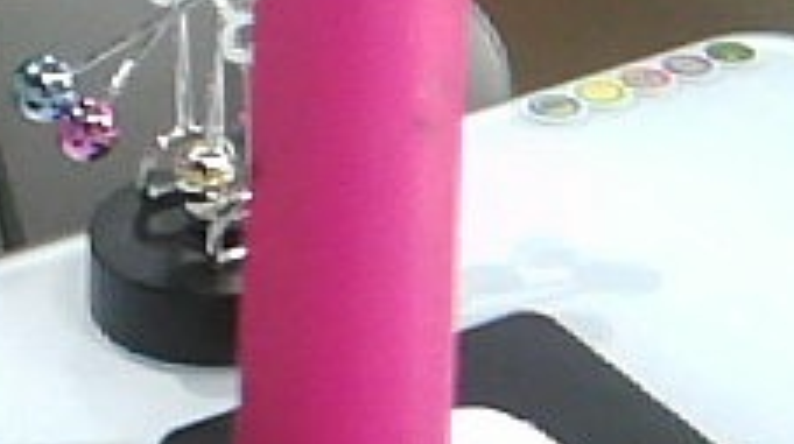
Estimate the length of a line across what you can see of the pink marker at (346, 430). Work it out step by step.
Physical size ≈ 1.4 cm
Opposite edges: (240, 427), (446, 434)
Size in the image = √((446 - 240)² + (434 - 427)²) = 206 px
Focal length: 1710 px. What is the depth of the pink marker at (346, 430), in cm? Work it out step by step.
Depth = focal length · physical size / size in the image = 1710 · 1.4 / 206 = 11.6 cm
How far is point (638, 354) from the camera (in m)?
0.632
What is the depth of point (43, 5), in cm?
85.8
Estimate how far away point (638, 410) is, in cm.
59.9
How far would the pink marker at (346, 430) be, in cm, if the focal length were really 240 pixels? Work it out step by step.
Depth = focal length · physical size / size in the image = 240 · 1.4 / 206 = 1.6 cm
